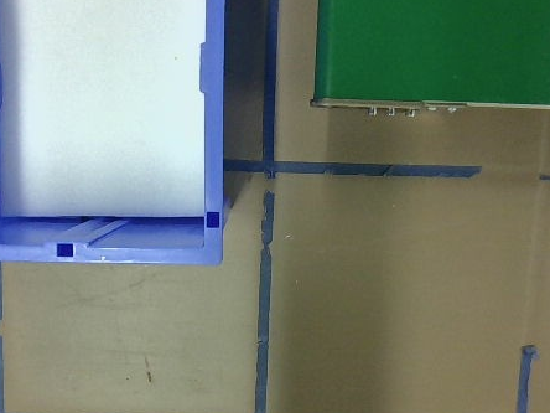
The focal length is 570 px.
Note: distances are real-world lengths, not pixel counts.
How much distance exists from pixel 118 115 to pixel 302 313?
230 millimetres

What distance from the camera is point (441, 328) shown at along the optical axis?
1.679 feet

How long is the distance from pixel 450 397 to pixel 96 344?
32.2cm

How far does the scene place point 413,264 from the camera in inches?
19.94

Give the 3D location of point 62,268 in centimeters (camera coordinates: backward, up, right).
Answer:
(-49.6, -5.5, -18.7)

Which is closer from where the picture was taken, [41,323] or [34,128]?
[34,128]

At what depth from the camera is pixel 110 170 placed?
1.501 feet

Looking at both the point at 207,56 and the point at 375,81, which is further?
the point at 375,81

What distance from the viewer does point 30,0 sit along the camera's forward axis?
1.462 feet

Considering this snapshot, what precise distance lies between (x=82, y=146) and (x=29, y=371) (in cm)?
21.3

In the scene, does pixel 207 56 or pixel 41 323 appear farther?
pixel 41 323

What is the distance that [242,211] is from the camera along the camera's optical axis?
49.8 centimetres

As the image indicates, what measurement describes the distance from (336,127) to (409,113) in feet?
0.242

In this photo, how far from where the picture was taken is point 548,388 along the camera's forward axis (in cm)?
51.9

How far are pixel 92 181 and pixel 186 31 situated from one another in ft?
0.460

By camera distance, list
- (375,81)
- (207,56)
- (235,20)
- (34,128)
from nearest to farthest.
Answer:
(207,56) < (375,81) < (34,128) < (235,20)

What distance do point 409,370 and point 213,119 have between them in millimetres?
301

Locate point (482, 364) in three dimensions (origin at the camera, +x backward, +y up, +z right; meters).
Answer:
(-0.516, -0.141, 0.185)

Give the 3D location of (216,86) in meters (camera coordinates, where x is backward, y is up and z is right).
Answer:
(-0.353, 0.074, -0.036)

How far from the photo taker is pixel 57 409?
506 millimetres

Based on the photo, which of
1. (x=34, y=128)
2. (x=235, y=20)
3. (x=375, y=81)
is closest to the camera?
(x=375, y=81)

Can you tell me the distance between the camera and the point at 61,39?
1.473ft

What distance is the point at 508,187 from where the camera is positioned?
504mm
